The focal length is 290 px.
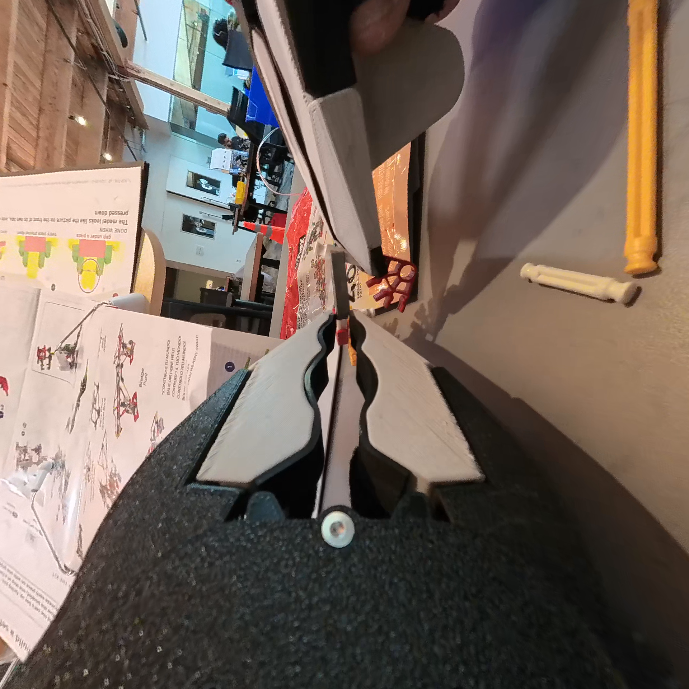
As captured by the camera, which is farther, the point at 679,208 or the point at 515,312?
the point at 515,312

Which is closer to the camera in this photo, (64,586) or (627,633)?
(627,633)

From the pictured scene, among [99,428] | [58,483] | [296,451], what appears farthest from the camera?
[58,483]

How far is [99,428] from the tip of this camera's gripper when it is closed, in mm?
159

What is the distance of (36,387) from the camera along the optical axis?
0.26 m

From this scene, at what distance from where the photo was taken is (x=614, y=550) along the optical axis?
7.9 cm

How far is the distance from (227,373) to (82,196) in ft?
0.70

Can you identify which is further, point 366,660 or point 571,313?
point 571,313

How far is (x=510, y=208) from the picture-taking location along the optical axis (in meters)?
0.12

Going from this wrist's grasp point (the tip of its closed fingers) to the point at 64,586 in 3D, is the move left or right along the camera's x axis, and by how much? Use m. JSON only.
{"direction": "left", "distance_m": 0.233}

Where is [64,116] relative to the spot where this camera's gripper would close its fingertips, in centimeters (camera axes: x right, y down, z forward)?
(-399.8, -324.1, 396.9)

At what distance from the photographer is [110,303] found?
0.684 ft

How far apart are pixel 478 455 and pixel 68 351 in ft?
1.08

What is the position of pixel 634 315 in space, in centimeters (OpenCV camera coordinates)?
(8.1, -0.8, 8.1)

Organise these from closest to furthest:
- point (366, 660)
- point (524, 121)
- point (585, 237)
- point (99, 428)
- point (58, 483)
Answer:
point (366, 660) < point (585, 237) < point (524, 121) < point (99, 428) < point (58, 483)

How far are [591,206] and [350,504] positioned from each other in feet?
0.65

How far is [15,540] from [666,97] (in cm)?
50.3

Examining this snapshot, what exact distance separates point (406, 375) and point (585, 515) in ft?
0.22

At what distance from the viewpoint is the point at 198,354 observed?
4.76 inches

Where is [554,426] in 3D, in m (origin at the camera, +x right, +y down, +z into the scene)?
(0.070, 0.027, 0.096)

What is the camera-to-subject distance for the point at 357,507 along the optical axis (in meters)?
0.19

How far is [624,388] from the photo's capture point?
0.08m

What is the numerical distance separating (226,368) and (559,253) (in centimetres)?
18.9

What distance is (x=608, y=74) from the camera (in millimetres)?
94

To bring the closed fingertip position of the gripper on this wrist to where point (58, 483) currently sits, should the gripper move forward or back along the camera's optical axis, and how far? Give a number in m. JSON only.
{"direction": "forward", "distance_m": 0.078}

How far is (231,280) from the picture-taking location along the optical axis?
3765mm

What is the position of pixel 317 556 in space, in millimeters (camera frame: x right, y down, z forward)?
(-4, 35, 48)
